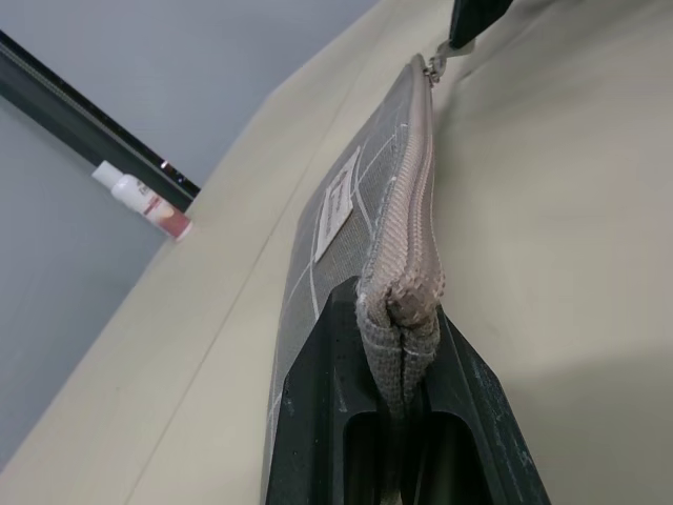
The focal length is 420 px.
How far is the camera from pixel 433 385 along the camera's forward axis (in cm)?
6.1

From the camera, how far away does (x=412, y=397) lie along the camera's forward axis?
63 mm

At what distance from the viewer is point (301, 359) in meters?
0.069

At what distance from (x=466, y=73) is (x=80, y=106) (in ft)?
2.462

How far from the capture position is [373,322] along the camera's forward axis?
0.206 ft

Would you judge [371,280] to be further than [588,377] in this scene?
No

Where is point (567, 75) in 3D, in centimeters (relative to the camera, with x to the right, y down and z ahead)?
(9.7, -7.5, 17.2)

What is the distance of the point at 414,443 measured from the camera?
63 mm

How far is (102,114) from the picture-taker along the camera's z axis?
764 millimetres

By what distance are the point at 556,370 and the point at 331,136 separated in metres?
0.312

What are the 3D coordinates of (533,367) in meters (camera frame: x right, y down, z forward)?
(0.049, 0.028, 0.102)

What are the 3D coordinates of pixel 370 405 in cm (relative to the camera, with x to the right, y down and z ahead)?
(0.5, 2.1, 5.9)

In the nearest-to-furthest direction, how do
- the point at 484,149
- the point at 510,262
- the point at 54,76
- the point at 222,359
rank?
the point at 510,262 → the point at 484,149 → the point at 222,359 → the point at 54,76

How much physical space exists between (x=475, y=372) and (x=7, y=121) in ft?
2.933

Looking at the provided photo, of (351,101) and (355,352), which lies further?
(351,101)

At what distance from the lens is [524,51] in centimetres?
20.8

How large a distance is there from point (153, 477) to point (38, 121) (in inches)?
29.41

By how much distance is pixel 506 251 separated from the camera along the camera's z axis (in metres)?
0.132

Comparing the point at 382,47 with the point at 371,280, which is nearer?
the point at 371,280

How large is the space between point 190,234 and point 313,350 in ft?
1.741

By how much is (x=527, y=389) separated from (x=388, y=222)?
0.190ft

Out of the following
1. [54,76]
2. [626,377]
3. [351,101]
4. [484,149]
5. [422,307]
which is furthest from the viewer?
[54,76]

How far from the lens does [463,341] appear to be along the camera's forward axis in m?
0.068
